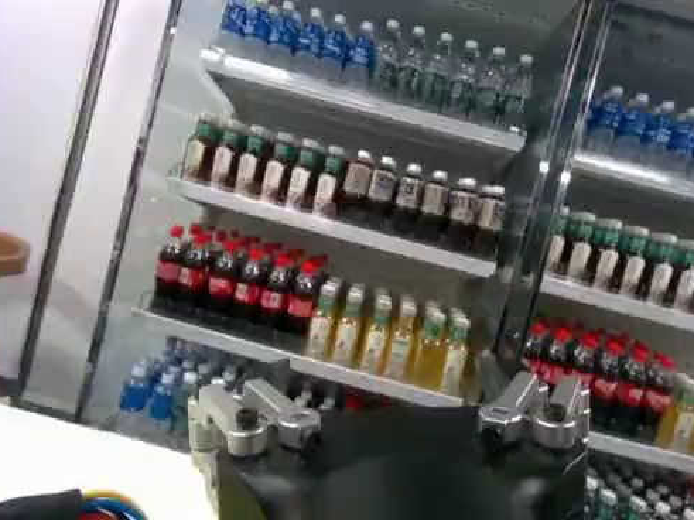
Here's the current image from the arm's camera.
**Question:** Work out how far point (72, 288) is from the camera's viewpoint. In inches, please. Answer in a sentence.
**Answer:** Point (72, 288) is at a depth of 74.3 in.

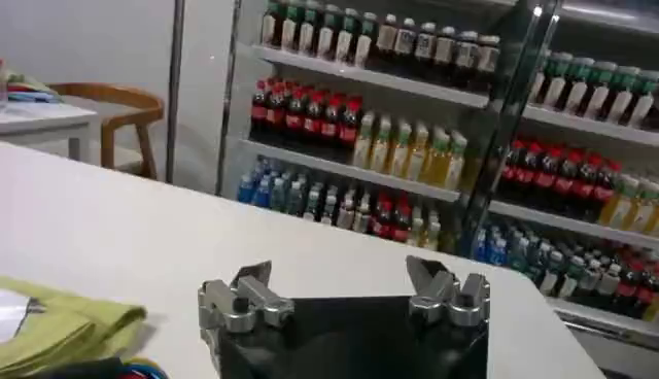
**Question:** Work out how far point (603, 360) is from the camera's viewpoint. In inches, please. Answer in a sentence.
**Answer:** Point (603, 360) is at a depth of 52.9 in.

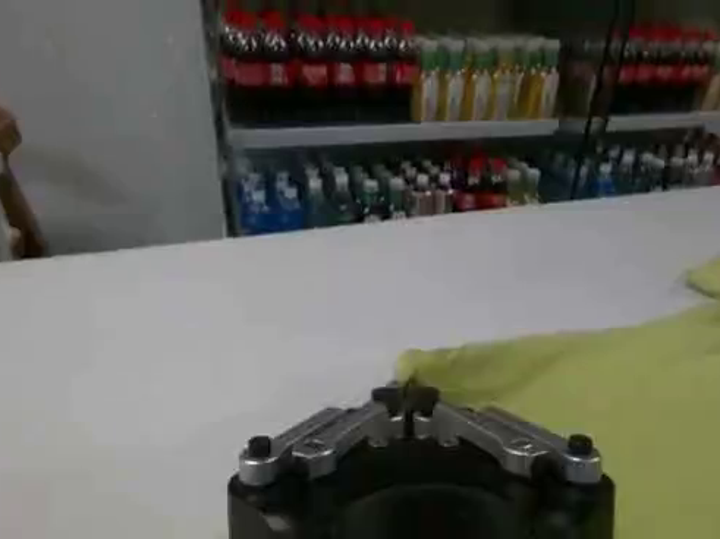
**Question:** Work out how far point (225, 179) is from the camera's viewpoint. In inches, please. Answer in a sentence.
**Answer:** Point (225, 179) is at a depth of 41.1 in.

